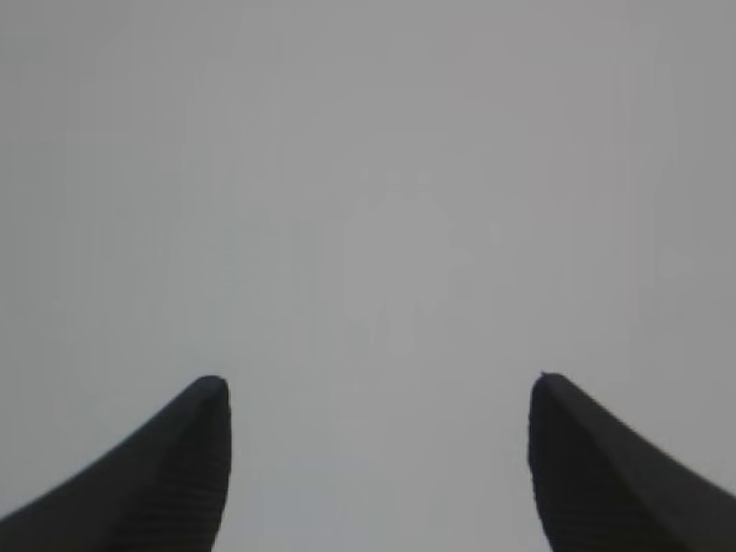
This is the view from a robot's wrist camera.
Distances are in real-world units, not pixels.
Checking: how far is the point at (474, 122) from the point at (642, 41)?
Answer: About 6.8 in apart.
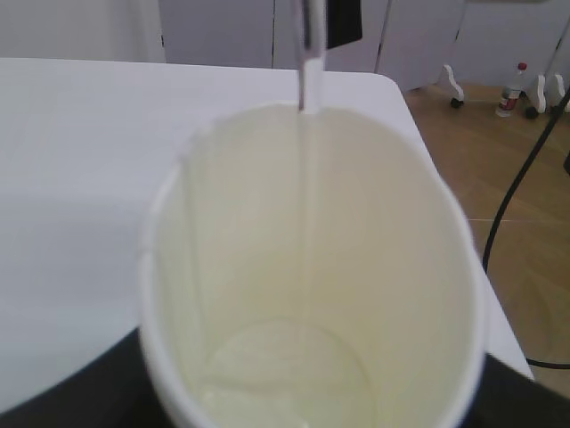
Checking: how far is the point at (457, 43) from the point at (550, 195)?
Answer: About 27.1 in apart.
